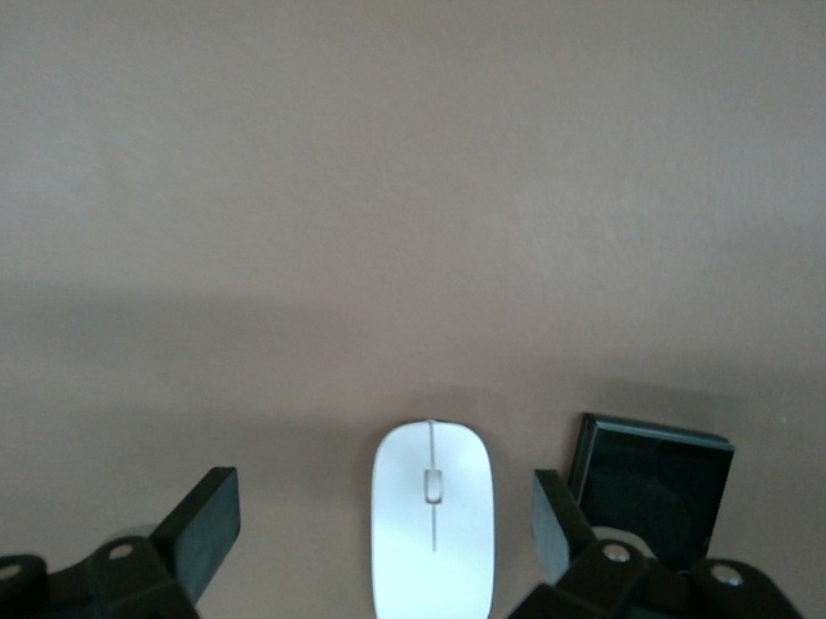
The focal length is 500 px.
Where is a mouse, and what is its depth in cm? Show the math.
Position in the image: (431, 495)
Edge pixels: (371, 519), (493, 519)
Apparent size = 493 - 371 = 122 px
Real size ~ 5.8 cm
Distance from the camera = focal length * real size / apparent size = 500 * 5.8 / 122 = 23.8 cm
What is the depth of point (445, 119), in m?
0.240
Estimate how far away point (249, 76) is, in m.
0.235
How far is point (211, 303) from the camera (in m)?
0.242
